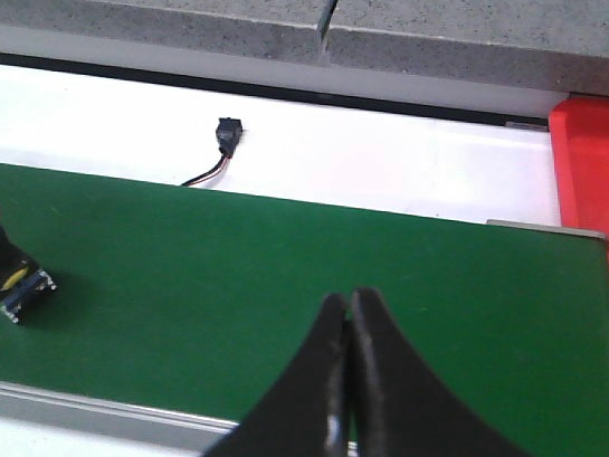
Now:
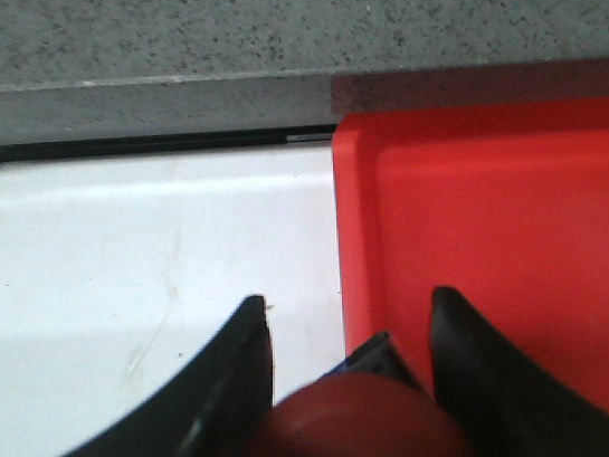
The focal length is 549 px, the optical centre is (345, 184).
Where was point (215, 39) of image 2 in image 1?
[509, 31]
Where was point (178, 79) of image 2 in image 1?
[489, 43]
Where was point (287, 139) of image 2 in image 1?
[506, 123]
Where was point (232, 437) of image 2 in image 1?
on the gripper
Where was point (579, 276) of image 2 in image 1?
out of view
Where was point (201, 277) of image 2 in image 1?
[451, 180]
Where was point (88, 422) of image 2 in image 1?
hidden
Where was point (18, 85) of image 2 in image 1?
[401, 33]
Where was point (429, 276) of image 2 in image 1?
[607, 206]
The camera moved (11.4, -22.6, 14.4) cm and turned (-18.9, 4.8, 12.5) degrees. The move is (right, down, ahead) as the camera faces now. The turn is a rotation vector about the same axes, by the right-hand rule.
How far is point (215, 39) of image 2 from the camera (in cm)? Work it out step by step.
Same point in image 1: (509, 31)
Lens distortion: small
Without the rotation = (509, 31) rotated by (18.9, -4.8, -12.5) degrees = (420, -220)
Disparity in y = -220 − 39 = -259 px
Pixels from centre = -220 − 184 = -404 px
Depth = (focal length × move down − pixels from centre × move ahead) ÷ disparity = (549 × (-22.6) − (-404) × 14.4) ÷ (-259) = (-12407.4 − (-5817.6)) ÷ (-259) = -6589.8 ÷ (-259) = 25.4 cm
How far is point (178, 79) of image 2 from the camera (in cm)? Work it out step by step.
Same point in image 1: (489, 43)
Lens distortion: small
Without the rotation = (489, 43) rotated by (18.9, -4.8, -12.5) degrees = (400, -200)
Disparity in y = -200 − 79 = -279 px
Pixels from centre = -200 − 184 = -384 px
Depth = (focal length × move down − pixels from centre × move ahead) ÷ disparity = (549 × (-22.6) − (-384) × 14.4) ÷ (-279) = (-12407.4 − (-5529.6)) ÷ (-279) = -6877.8 ÷ (-279) = 24.7 cm
